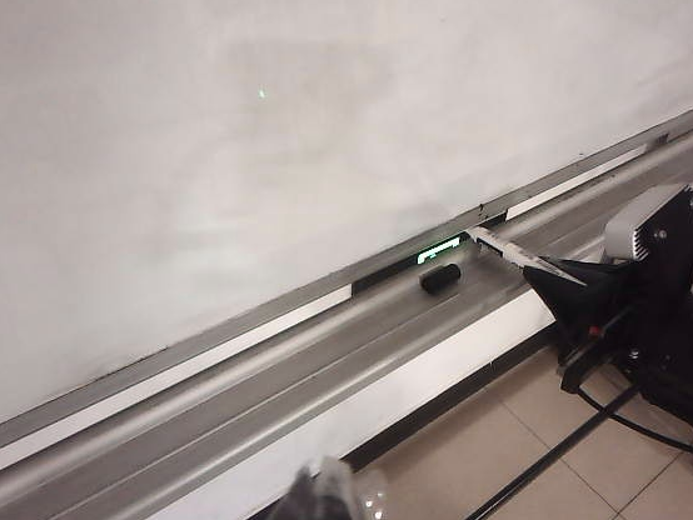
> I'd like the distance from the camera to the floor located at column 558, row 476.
131.1 centimeters
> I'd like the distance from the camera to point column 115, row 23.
23.7 centimeters
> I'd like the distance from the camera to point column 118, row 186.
28.1 centimeters
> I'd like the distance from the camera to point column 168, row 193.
29.9 centimeters
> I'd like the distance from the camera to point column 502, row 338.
130.4 centimeters
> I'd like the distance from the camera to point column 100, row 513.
32.9 centimeters
